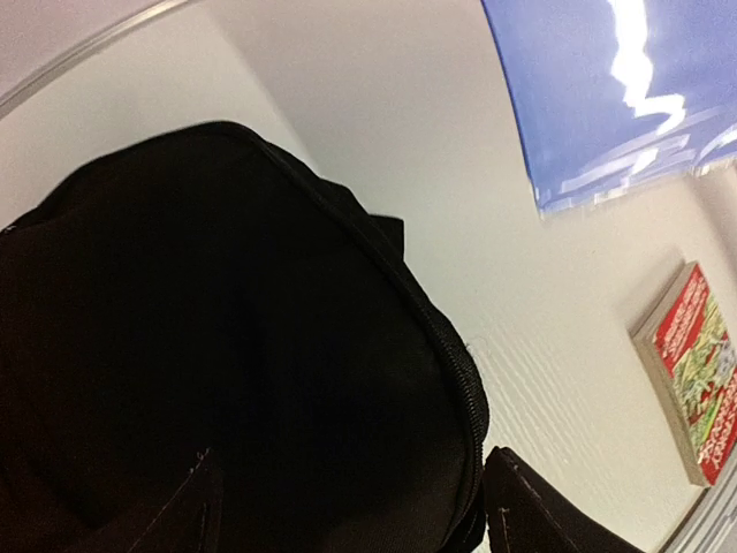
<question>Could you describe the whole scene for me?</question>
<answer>A large black fabric item, probably a bag, with a zipper along its curved edge fills much of the left and lower part of the view, resting on a whitish surface. A glossy blue sheet or folder reflects light at the upper right, and below it is a small, thick book or box with a colourful red and yellow-green cover. Dark gripper fingers poke in along the bottom edge.</answer>
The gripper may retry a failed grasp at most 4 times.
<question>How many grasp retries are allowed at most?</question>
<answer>4 retries</answer>
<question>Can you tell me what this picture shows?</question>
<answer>A black fabric item with a zipper, probably a bag, lies on a pale surface near a shiny blue sheet-like item and a small, thick book or box with a red and yellow-green cover.</answer>
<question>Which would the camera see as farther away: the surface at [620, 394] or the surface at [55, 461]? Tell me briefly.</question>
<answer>The surface at [620, 394].</answer>
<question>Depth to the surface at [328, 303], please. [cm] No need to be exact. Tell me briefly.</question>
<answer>Around 15 centimeters.</answer>
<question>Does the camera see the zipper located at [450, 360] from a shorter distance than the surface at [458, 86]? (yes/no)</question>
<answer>Yes</answer>
